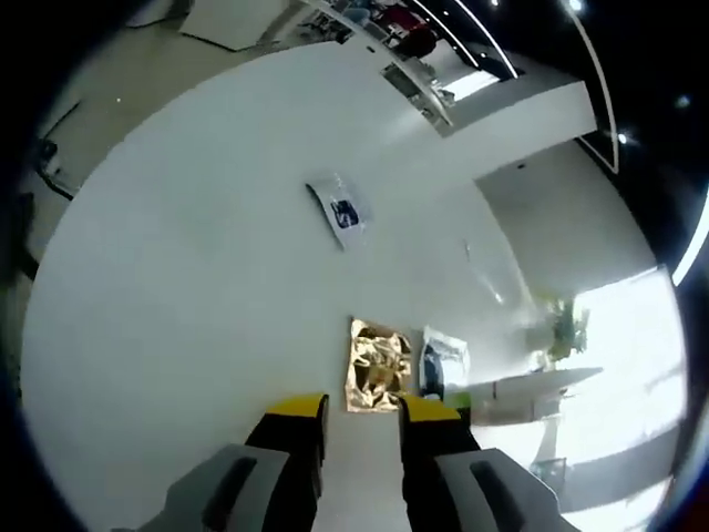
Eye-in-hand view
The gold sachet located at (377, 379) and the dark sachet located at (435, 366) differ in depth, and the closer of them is the gold sachet.
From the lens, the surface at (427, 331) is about 22 centimeters away.
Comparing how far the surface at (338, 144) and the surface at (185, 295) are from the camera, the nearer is the surface at (185, 295).
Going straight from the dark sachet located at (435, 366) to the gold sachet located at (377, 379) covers 8 centimeters.
